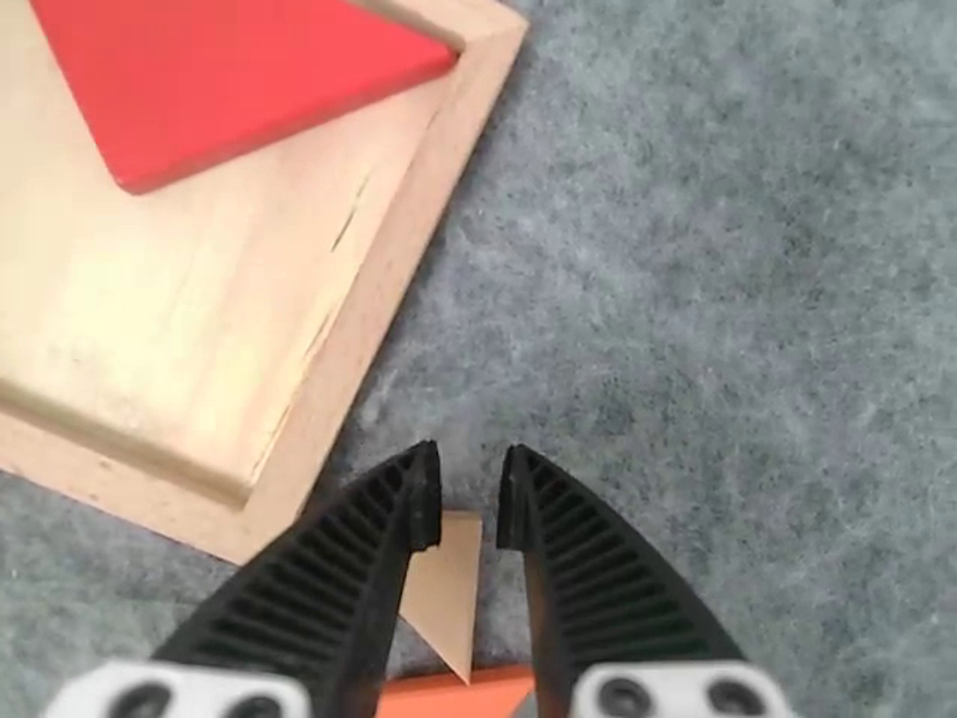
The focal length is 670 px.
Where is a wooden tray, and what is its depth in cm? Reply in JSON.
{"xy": [195, 325], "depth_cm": 13.8}
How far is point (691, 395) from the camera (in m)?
0.152
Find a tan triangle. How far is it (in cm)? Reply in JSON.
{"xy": [440, 594], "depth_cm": 14.1}
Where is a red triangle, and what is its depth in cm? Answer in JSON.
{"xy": [181, 83], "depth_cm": 12.8}
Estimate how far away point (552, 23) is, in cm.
14.7
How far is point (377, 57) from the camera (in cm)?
13.3
